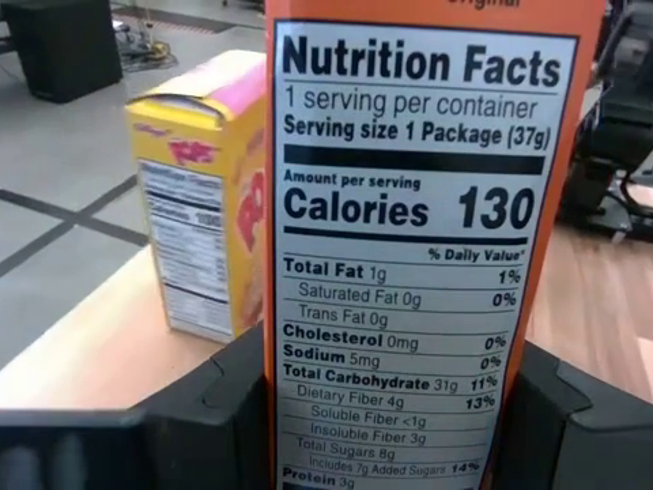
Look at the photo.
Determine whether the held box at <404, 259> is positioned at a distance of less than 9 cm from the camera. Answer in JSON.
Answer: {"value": true}
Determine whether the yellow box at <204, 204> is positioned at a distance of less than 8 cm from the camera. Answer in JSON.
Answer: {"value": false}
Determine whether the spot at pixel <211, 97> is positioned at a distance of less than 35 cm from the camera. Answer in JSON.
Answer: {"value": true}
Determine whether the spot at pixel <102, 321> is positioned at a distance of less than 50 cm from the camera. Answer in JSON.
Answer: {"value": true}
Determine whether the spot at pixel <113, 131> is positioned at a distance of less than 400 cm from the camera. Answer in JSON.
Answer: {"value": true}
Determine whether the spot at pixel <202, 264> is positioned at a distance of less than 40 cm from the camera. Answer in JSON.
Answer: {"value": true}
